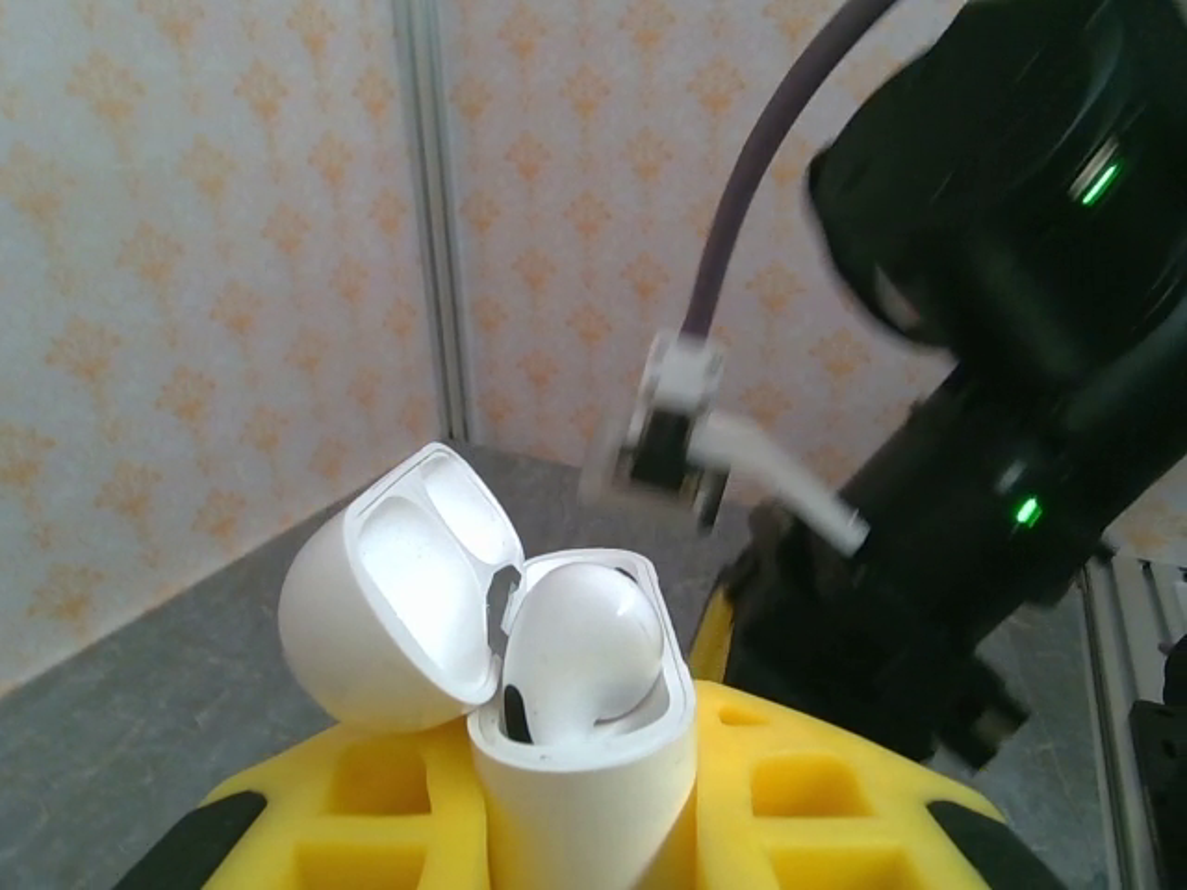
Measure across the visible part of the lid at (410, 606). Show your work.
Physical span ≈ 2.0 cm
Edges: (338, 515), (485, 699)
Span in pixels = sqrt((485 - 338)^2 + (699 - 515)^2) = 236 px
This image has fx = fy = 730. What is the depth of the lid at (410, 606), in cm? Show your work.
Depth = focal length * physical span / span in pixels = 730 * 2.0 / 236 = 6.2 cm
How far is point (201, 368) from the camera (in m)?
0.66
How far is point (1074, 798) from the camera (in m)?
0.44
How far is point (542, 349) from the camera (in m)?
0.89
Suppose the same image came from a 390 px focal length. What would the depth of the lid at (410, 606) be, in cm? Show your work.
Depth = focal length * physical span / span in pixels = 390 * 2.0 / 236 = 3.3 cm
